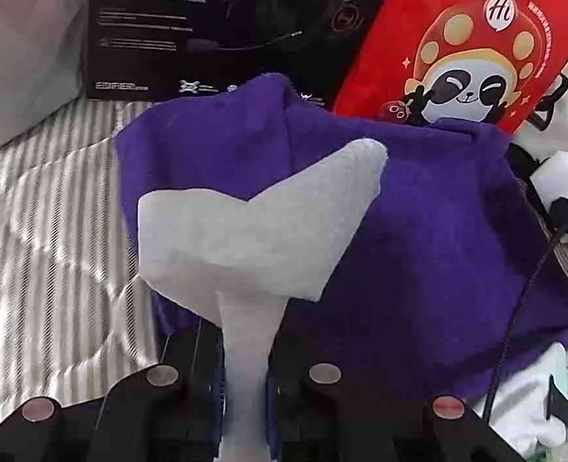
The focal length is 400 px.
i need the depth for the surface at column 531, row 324
Measure in cm. Leave out the unit.
Answer:
28.8
quick check: the surface at column 377, row 418 or the surface at column 523, row 0 closer to cam?
Answer:
surface at column 377, row 418
Which is more close to camera, the surface at column 498, row 85 or the surface at column 284, row 131?
Answer:
surface at column 284, row 131
How far are the surface at column 284, row 131 and the surface at column 258, row 143 from each other? Measure in cm. Leave out the unit.
Answer:
2.0
Give the depth of the surface at column 350, row 22 relative to the camera. Measure in cm. Leave out the unit.
Answer:
26.7
how far between the surface at column 350, row 22 and the surface at column 377, row 418
Measure in cm. Leave out the unit.
Answer:
27.7
distance camera the surface at column 258, row 143
Measure in cm. Leave out the unit.
Answer:
25.6
